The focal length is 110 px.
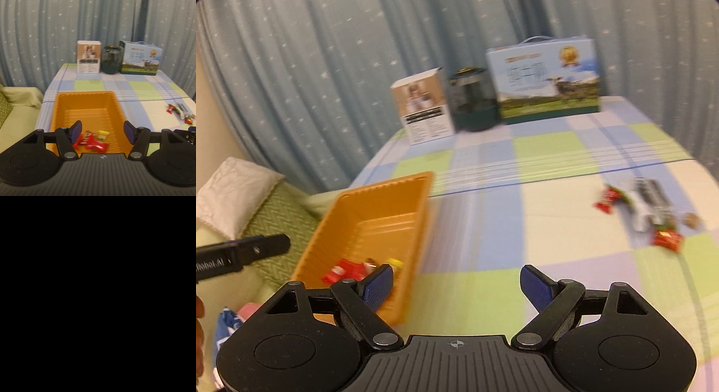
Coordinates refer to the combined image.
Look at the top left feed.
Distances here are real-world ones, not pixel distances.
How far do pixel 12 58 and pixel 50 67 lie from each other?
408 millimetres

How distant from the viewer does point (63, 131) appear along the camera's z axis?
0.313 feet

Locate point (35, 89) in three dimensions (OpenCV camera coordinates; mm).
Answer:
(-529, -64, 838)

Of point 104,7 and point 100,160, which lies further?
point 104,7

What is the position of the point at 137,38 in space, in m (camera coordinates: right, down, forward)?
(0.287, -0.443, 0.723)

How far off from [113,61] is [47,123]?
0.501m

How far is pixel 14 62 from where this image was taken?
788mm

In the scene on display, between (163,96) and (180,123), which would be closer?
(180,123)

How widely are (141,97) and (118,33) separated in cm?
49.3

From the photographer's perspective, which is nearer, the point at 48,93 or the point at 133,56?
the point at 48,93

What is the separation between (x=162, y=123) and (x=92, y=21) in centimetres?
77.1

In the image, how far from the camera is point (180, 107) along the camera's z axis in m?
0.437

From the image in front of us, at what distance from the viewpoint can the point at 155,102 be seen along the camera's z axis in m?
0.492

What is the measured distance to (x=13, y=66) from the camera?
800 mm

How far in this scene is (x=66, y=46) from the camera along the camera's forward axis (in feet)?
2.529

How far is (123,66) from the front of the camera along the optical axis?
674 mm

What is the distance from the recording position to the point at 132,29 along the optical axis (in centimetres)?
66.8
